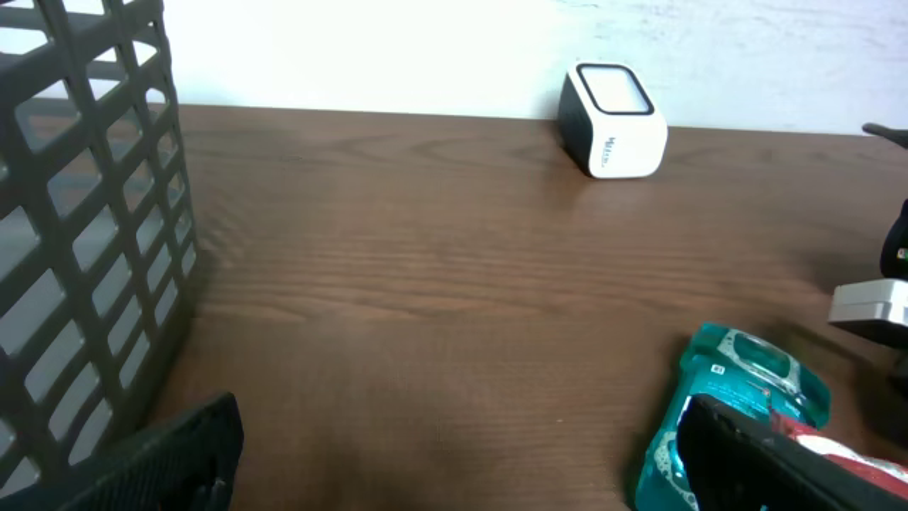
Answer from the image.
**Question:** Looking at this frame, should the TCP go left to align with the teal pack?
A: No
B: Yes
**Answer:** A

**Question:** How far does the hand need to go straight ahead to be even with the teal pack?
A: 198 mm
B: 82 mm
C: 128 mm
**Answer:** C

